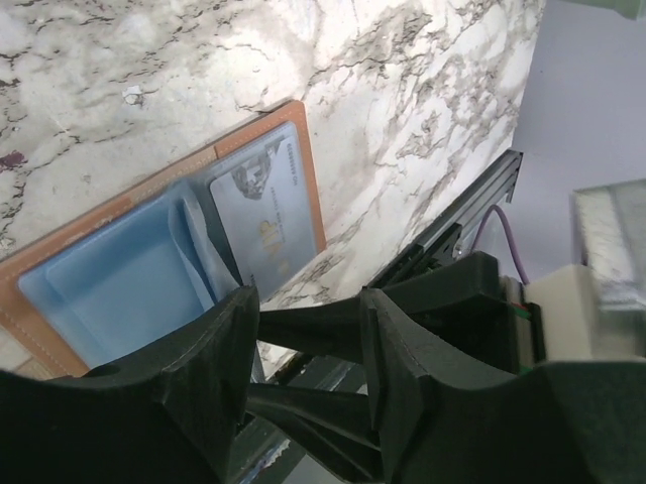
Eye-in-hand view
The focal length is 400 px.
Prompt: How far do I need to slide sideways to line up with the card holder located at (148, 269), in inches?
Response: left by 2.8 in

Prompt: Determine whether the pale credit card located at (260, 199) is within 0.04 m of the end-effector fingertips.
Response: no

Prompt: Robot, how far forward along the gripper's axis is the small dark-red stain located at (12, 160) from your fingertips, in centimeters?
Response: about 1.9 cm

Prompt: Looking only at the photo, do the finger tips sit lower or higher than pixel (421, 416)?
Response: higher

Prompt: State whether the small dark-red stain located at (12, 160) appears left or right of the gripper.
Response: left

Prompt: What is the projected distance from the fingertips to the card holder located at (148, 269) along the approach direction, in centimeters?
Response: about 2.3 cm

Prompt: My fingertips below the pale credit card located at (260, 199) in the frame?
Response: yes

